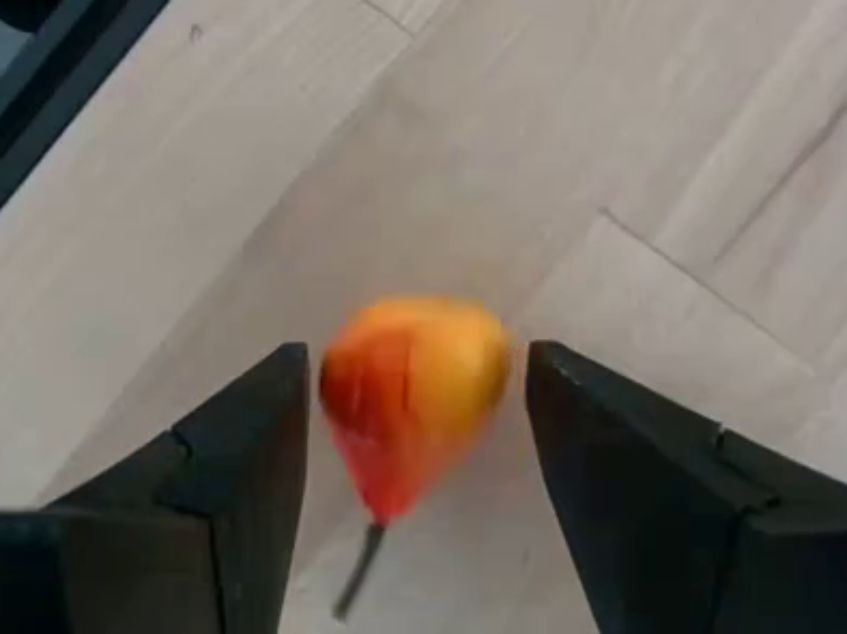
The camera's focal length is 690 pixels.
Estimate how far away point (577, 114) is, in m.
0.122
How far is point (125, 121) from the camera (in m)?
0.137
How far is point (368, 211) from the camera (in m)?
0.127
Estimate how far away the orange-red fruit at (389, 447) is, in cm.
10.7
